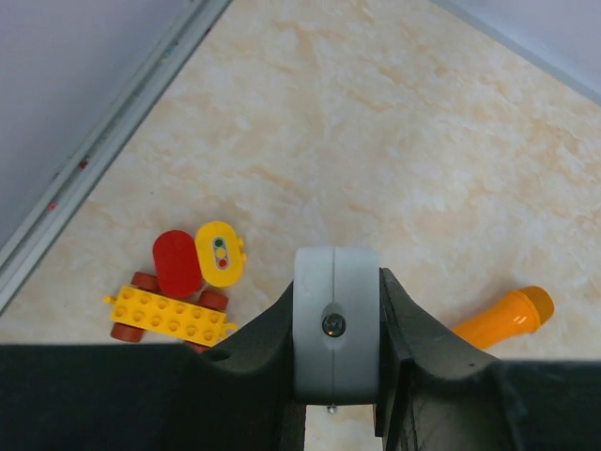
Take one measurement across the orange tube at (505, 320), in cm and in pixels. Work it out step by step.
Real size ≈ 3.7 cm
Edges: (495, 304), (515, 335)
Apparent size = √((515 - 495)² + (335 - 304)²) = 37 px
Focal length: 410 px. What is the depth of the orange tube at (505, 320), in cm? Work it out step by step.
Distance = focal length · real size / apparent size = 410 · 3.7 / 37 = 41.0 cm
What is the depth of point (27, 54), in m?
0.325
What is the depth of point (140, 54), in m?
0.451
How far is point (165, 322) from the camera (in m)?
0.365
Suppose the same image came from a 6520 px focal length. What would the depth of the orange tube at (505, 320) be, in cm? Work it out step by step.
Distance = focal length · real size / apparent size = 6520 · 3.7 / 37 = 652.0 cm
